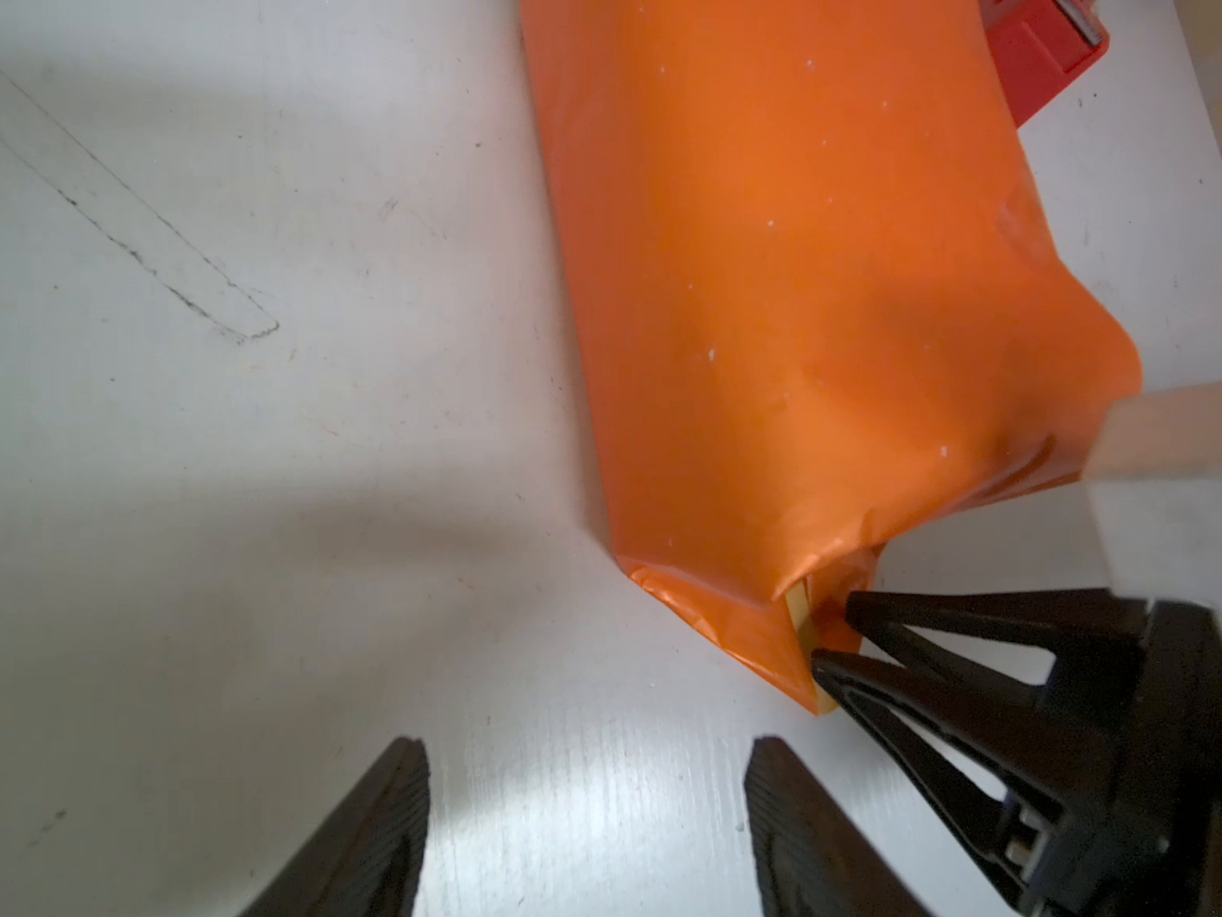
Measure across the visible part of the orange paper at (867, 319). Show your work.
Real size ~ 14.2 cm
Opposite edges: (584, 370), (1077, 282)
Size in pixels = sqrt((1077 - 584)**2 + (370 - 282)**2) = 501 px
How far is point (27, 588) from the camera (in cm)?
11.8
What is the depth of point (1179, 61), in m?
0.48
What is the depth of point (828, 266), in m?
0.12
